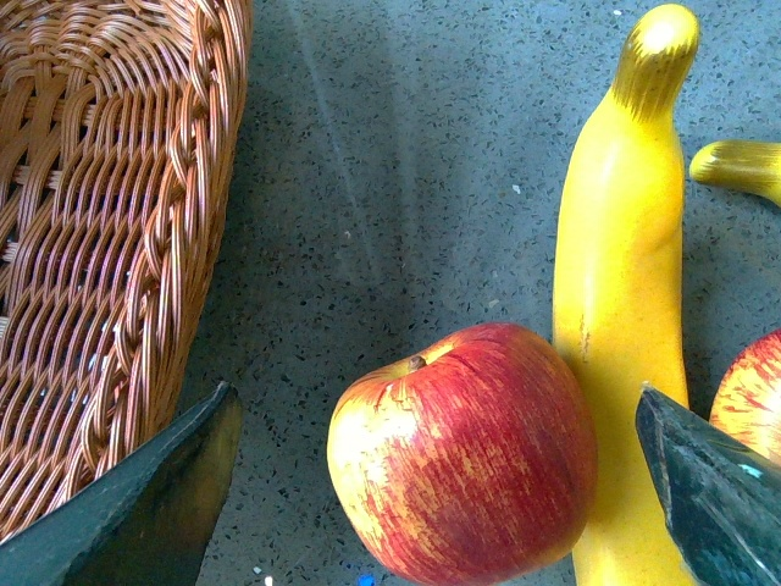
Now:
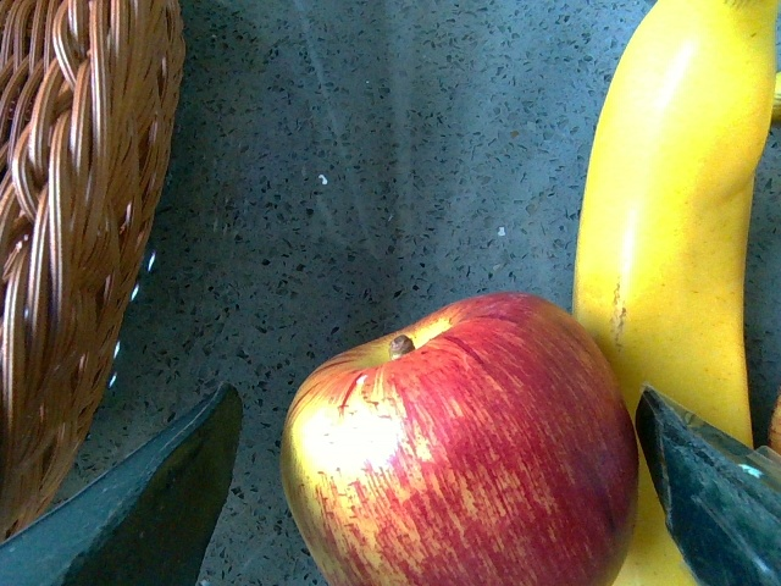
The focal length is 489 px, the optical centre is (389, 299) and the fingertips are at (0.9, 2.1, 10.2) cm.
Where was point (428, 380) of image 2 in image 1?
[438, 383]
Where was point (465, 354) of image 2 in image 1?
[463, 366]
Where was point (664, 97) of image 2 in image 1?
[602, 178]
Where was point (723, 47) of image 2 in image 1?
[639, 144]
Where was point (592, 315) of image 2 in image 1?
[565, 338]
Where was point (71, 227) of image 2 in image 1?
[185, 280]
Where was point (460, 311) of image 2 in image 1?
[460, 337]
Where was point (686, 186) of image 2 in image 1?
[626, 240]
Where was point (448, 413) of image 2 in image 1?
[451, 405]
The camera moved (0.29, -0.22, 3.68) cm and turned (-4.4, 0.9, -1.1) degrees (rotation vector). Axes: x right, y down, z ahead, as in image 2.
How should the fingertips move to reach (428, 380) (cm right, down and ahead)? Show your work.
In image 1: (438, 383)
Lens distortion: small
Corrected for the turn = (438, 383) rotated by (4.4, -0.9, 1.1) degrees = (429, 346)
Parallax in y = 346 − 380 = -34 px
Pixels from centre = 346 − 299 = 47 px
Depth = (focal length × move down − pixels from centre × move ahead) ÷ parallax = (489 × (-0.22) − 47 × 3.68) ÷ (-34) = (-107.58 − 172.96) ÷ (-34) = -280.54 ÷ (-34) = 8.3 cm
Right of the camera = (x − centre x) × depth ÷ focal length = (428 − 389) × 8.3 ÷ 489 = 0.7 cm
Down from the camera = (y − centre y) × depth ÷ focal length = (380 − 299) × 8.3 ÷ 489 = 1.4 cm
Offset = (right, down, depth) − fingertips = (0.7, 1.4, 8.3) − (0.9, 2.1, 10.2) = (-0.2, -0.7, -1.9) cm
If I closed now, would that point be between the fingertips? maybe
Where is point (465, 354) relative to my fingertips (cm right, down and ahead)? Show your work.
In image 1: (463, 366)
Lens distortion: small
Corrected for the turn = (463, 366) rotated by (4.4, -0.9, 1.1) degrees = (454, 329)
Parallax in y = 329 − 354 = -25 px
Pixels from centre = 329 − 299 = 30 px
Depth = (focal length × move down − pixels from centre × move ahead) ÷ parallax = (489 × (-0.22) − 30 × 3.68) ÷ (-25) = (-107.58 − 110.4) ÷ (-25) = -217.98 ÷ (-25) = 8.7 cm
Right of the camera = (x − centre x) × depth ÷ focal length = (465 − 389) × 8.7 ÷ 489 = 1.4 cm
Down from the camera = (y − centre y) × depth ÷ focal length = (354 − 299) × 8.7 ÷ 489 = 1.0 cm
Offset = (right, down, depth) − fingertips = (1.4, 1.0, 8.7) − (0.9, 2.1, 10.2) = (0.5, -1.1, -1.5) cm
If I closed now, would that point be between the fingertips? maybe
